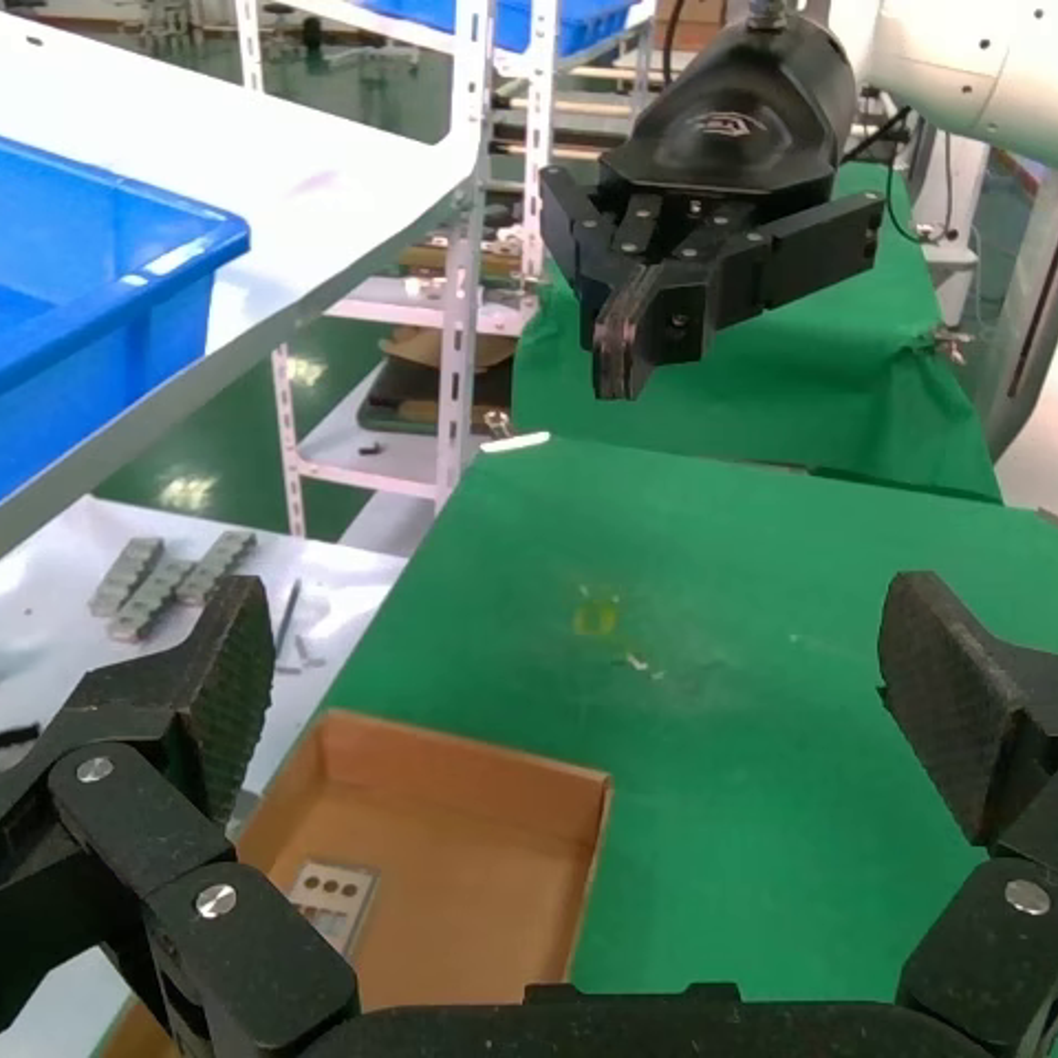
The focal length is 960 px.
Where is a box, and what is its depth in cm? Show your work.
Pixel: (452, 847)
Opposite edges: (246, 832), (579, 915)
Apparent size = sqrt((579 - 246)**2 + (915 - 832)**2) = 343 px
Actual size ~ 19.0 cm
Depth = focal length * actual size / apparent size = 960 * 19.0 / 343 = 53.2 cm
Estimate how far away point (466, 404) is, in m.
0.922
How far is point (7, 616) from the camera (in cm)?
88.4
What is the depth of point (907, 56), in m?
0.528
